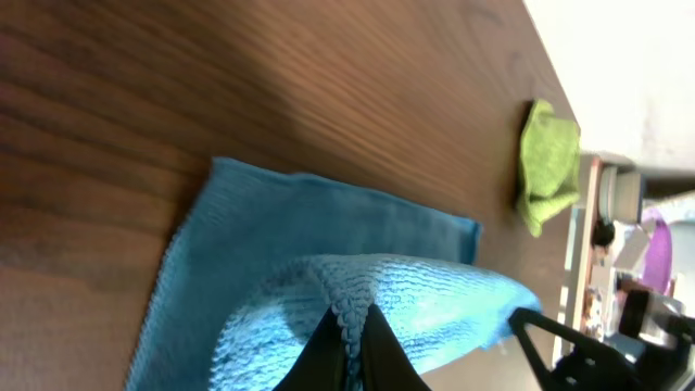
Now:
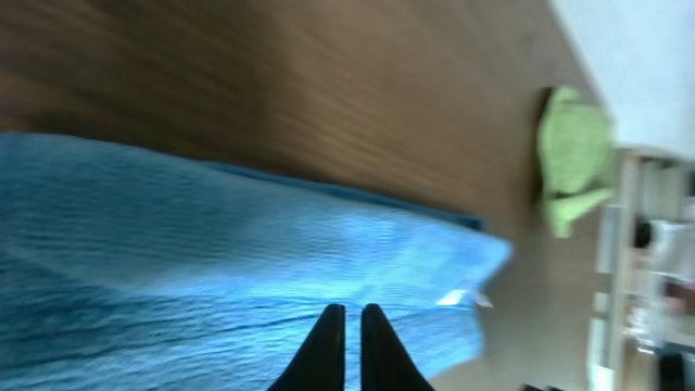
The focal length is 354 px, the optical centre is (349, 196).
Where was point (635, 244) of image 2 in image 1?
[596, 243]
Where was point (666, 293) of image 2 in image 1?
[617, 288]
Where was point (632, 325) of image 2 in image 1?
[590, 316]
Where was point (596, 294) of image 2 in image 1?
[562, 289]
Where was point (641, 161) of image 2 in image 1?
[602, 166]
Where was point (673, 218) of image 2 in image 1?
[629, 219]
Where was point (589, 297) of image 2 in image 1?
[557, 292]
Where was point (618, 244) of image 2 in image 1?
[581, 243]
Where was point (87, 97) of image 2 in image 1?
[187, 116]
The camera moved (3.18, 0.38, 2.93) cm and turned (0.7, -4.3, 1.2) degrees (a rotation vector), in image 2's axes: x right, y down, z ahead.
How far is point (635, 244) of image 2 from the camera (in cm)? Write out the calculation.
In image 1: (596, 243)
Lens distortion: small
With the camera's turn undone = (596, 243) rotated by (-0.7, 4.3, -1.2) degrees = (639, 245)
Shift in x = 639 − 635 = 4 px, too small to triangulate
Depth by eye ≈ 105.7 cm
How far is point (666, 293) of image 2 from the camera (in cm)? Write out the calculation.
In image 1: (617, 288)
Lens distortion: small
With the camera's turn undone = (617, 288) rotated by (-0.7, 4.3, -1.2) degrees = (665, 292)
Shift in x = 665 − 666 = -1 px, too small to triangulate
Depth by eye ≈ 141.3 cm
